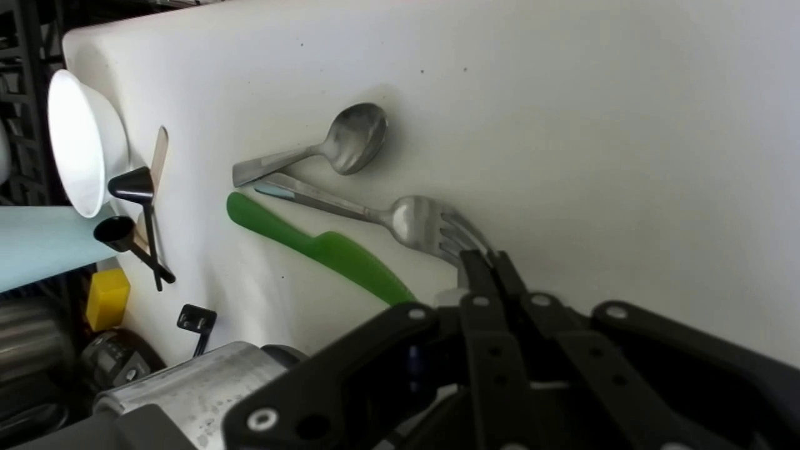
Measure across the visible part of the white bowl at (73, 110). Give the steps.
Actual size ~ 11.3 cm
Edge pixels: (76, 78), (101, 205)
Apparent size = sqrt((101 - 76)**2 + (205 - 78)**2) = 129 px
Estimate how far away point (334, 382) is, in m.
0.094
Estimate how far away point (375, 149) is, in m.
0.220
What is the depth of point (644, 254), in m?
0.159
